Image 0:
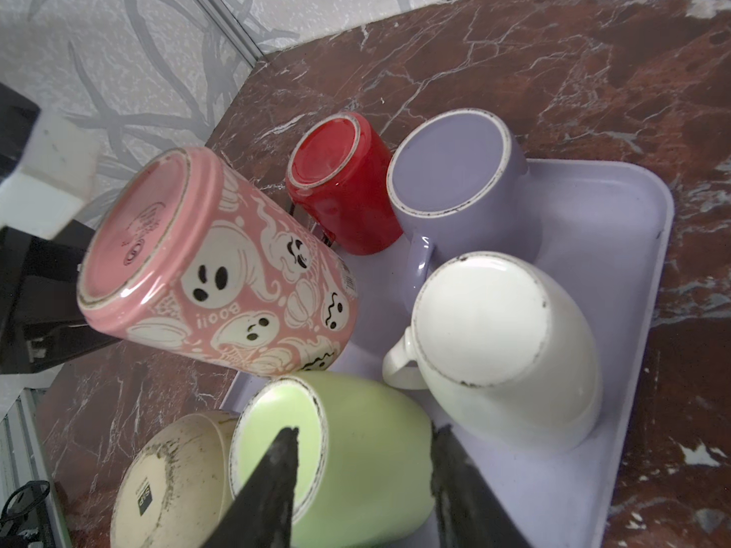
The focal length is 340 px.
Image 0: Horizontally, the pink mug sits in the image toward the left.
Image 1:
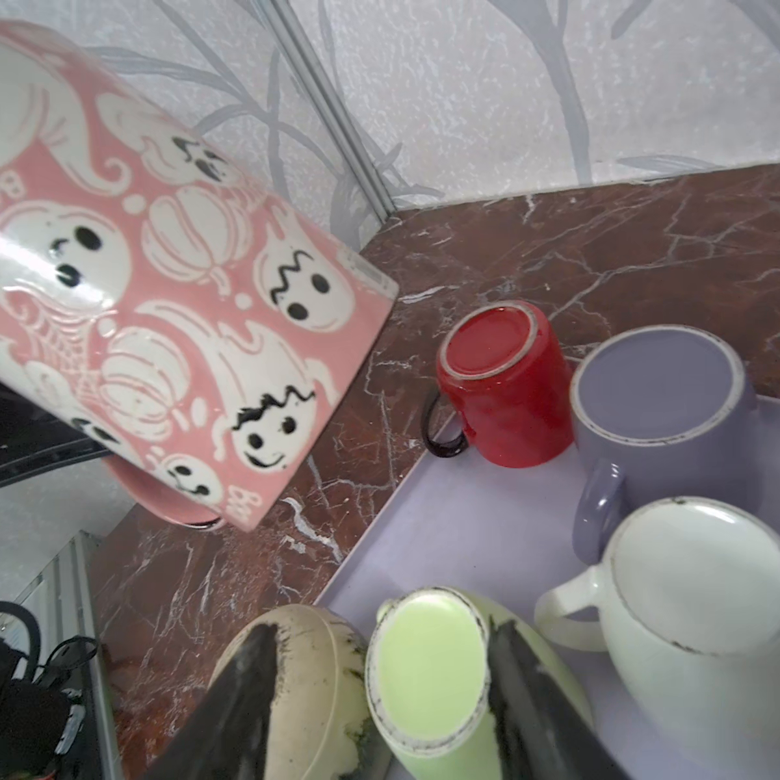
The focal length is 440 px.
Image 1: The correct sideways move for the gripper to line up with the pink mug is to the left.
